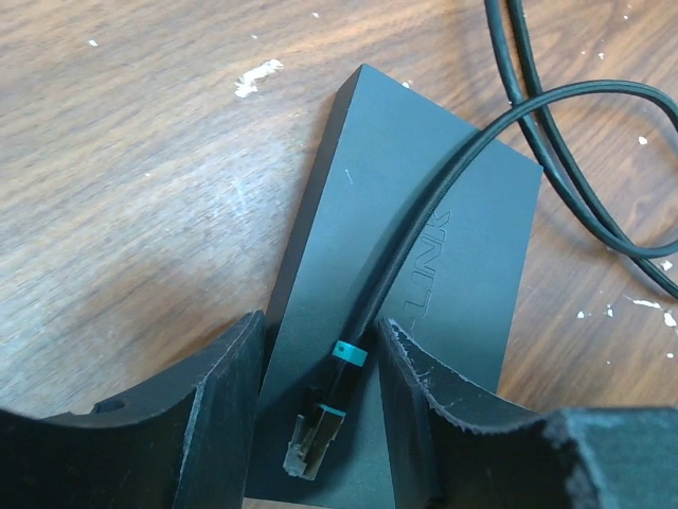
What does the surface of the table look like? It has a brown wood grain with scattered pale chips or specks.
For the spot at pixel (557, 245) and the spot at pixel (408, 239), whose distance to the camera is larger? My answer is the spot at pixel (557, 245).
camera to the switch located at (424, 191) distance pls Its depth is about 15.9 cm.
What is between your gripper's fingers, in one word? Cable
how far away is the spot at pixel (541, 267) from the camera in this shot The camera is 22.5 cm from the spot at pixel (541, 267).
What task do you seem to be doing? I seem to be handling a network cable, perhaps to plug it into the dark box.
